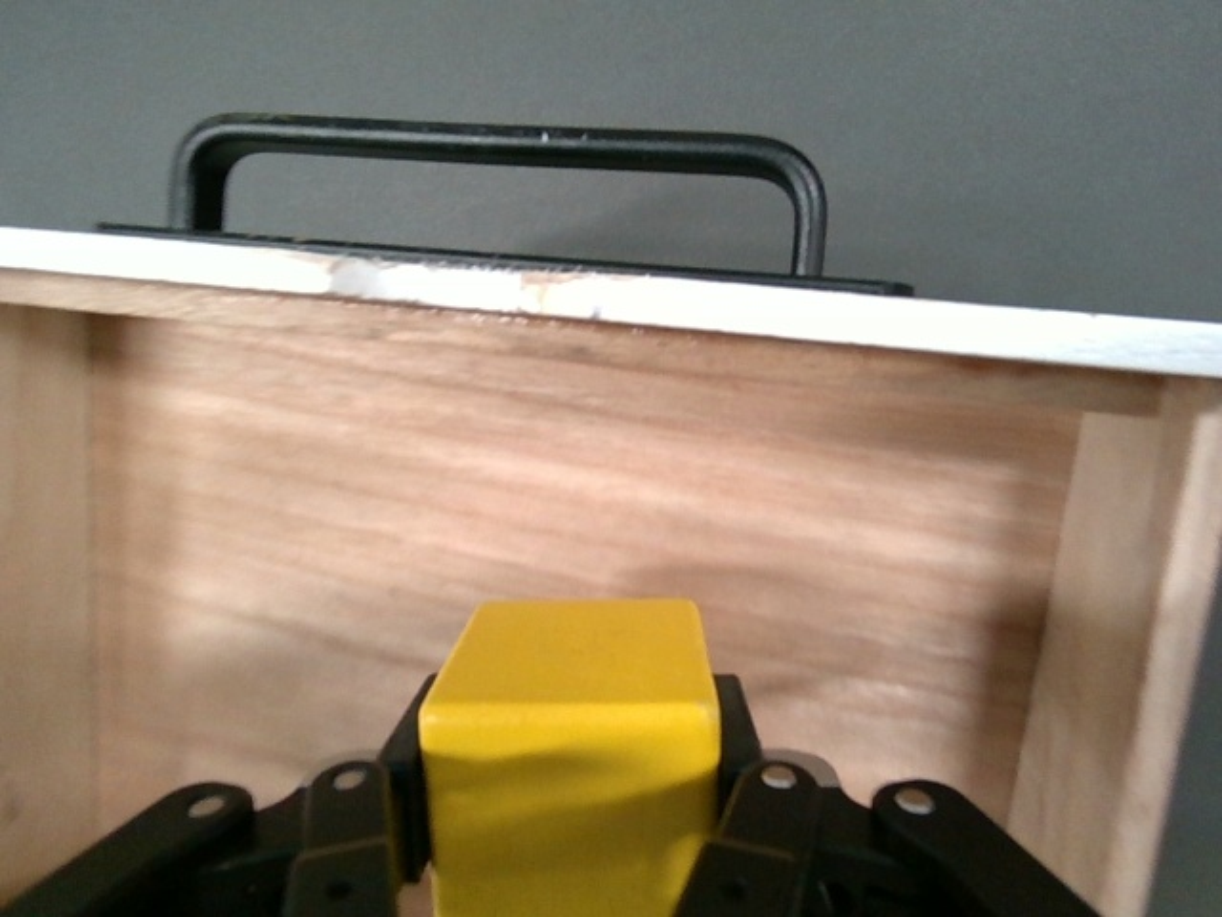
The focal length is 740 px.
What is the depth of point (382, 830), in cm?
10.2
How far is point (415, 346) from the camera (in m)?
0.216
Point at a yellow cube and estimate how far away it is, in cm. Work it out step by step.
Pixel: (569, 717)
Opposite edges: (424, 758), (718, 758)
Span in pixels = 718 - 424 = 294 px
Real span ≈ 4.9 cm
Depth = focal length · real span / span in pixels = 740 · 4.9 / 294 = 12.3 cm
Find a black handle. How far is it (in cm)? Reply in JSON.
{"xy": [210, 151], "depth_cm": 18.6}
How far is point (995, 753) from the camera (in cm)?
20.7
